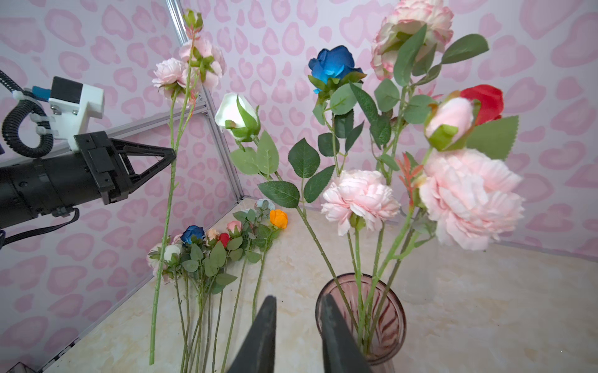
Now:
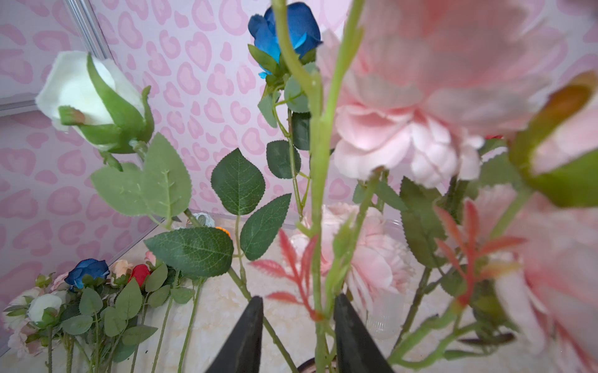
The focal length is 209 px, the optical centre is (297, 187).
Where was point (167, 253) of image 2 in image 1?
[267, 191]
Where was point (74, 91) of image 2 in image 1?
[228, 112]
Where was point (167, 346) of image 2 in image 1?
[244, 288]
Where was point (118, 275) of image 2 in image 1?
[210, 239]
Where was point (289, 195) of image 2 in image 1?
[333, 166]
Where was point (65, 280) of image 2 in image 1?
[181, 238]
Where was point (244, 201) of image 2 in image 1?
[307, 169]
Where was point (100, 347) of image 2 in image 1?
[203, 282]
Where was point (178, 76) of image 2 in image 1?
[251, 91]
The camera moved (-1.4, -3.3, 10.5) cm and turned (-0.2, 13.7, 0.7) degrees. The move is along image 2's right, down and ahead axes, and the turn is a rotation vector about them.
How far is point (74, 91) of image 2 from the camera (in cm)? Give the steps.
Match in image 1: (228, 112)
Lens distortion: small
With the camera's turn undone = (228, 112) rotated by (0.2, -13.7, -0.7) degrees = (165, 103)
Disparity in x = 165 - 74 = 91 px
Pixels from centre = 165 - 297 = -132 px
Depth = (focal length * move right - pixels from centre * move ahead) / disparity = (209 * (-1.4) - (-132) * 10.5) / 91 = (-292.6 - (-1386)) / 91 = 1093.4 / 91 = 12.0 cm
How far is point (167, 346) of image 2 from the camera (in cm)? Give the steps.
Match in image 1: (244, 288)
Lens distortion: small, but non-square pixels can throw off triangulation
Depth by eye ≈ 39.4 cm
